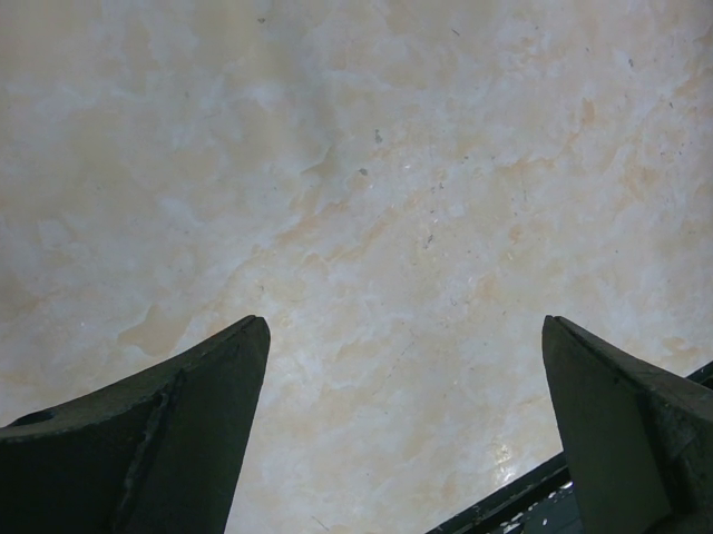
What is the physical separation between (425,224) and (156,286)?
181 mm

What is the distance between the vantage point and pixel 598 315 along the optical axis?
0.401 meters

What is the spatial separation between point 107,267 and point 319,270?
0.126 m

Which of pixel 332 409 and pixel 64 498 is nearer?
pixel 64 498

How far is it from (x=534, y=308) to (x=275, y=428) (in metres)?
0.220

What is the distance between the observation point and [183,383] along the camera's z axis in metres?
0.099

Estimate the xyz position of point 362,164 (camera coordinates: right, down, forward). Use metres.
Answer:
(0.005, -0.069, 0.326)

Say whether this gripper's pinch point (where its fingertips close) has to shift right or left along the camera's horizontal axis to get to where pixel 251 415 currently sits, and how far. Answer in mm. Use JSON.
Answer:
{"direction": "left", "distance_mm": 44}

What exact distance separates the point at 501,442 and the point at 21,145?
39.0 centimetres

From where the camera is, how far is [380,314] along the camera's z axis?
348 millimetres

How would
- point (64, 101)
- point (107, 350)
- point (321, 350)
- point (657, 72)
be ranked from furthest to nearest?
point (657, 72), point (321, 350), point (107, 350), point (64, 101)

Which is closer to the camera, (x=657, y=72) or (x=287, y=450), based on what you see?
(x=287, y=450)

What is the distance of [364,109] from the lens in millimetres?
320

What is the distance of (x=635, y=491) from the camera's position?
0.279 feet

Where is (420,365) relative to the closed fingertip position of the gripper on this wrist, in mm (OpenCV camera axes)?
(34, 56, 215)

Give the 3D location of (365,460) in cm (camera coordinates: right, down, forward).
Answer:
(0.8, 14.7, 36.5)

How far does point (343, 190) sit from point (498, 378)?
19.8 cm

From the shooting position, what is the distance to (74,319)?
298 mm

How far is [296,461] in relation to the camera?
351 millimetres

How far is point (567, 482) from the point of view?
424mm

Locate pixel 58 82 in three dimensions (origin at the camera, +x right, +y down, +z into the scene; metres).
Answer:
(-0.161, -0.100, 0.276)

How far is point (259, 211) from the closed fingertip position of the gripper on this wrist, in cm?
19.0

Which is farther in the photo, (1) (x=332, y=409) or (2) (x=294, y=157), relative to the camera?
(1) (x=332, y=409)

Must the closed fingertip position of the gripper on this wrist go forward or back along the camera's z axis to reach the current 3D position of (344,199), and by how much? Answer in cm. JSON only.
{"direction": "forward", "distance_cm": 17.8}

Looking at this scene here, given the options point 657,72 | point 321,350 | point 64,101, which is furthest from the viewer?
point 657,72

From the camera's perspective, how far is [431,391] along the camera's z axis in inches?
14.56

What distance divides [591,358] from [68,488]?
3.96 inches
